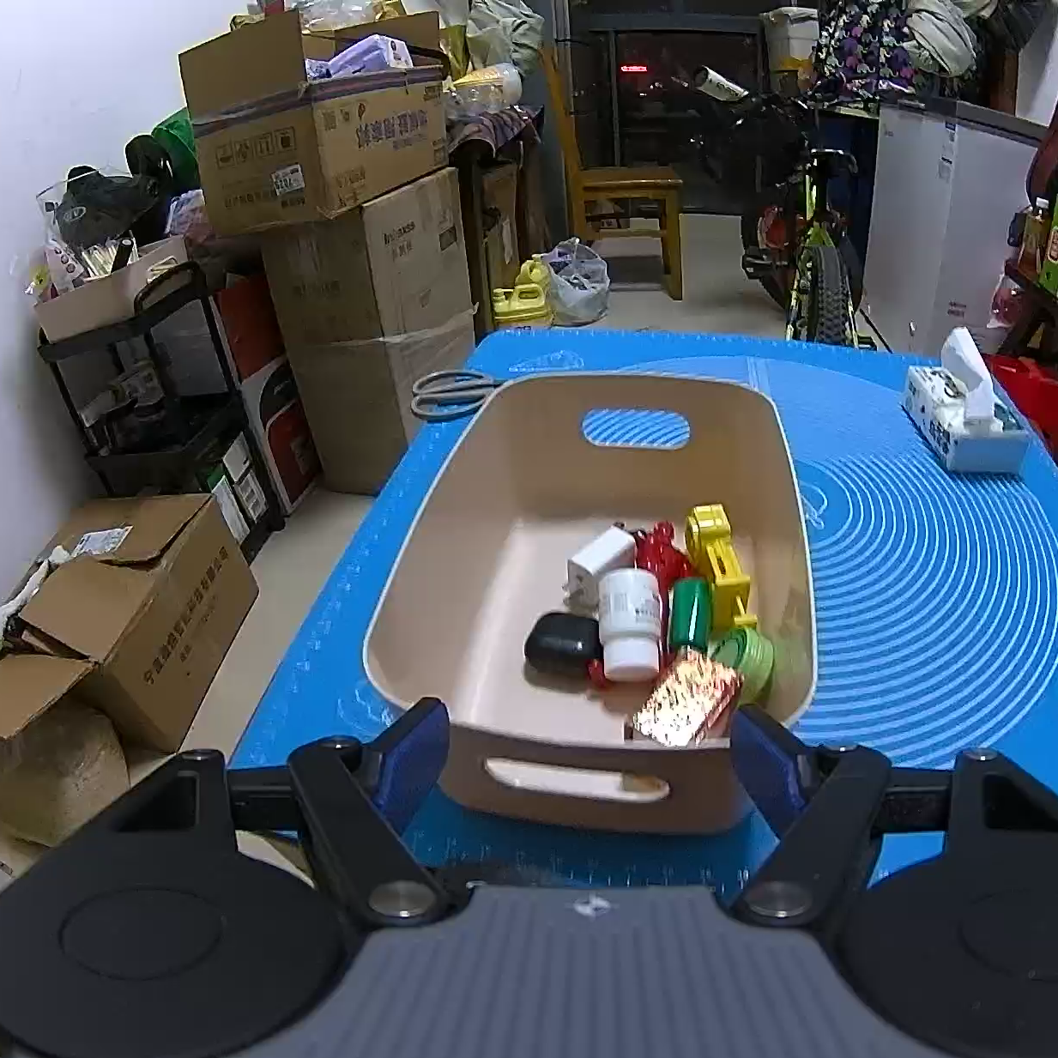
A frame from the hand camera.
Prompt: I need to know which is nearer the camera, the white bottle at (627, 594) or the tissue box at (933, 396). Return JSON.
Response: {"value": "white bottle"}

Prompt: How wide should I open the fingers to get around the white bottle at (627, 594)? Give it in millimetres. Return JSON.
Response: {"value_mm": 37}

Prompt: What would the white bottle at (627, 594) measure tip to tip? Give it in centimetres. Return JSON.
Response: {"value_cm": 6.9}

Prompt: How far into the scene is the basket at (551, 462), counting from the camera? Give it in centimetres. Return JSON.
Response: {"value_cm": 50.8}

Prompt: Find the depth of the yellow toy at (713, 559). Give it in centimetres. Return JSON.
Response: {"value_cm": 43.5}

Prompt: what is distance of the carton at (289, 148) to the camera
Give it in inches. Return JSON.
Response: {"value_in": 30.3}

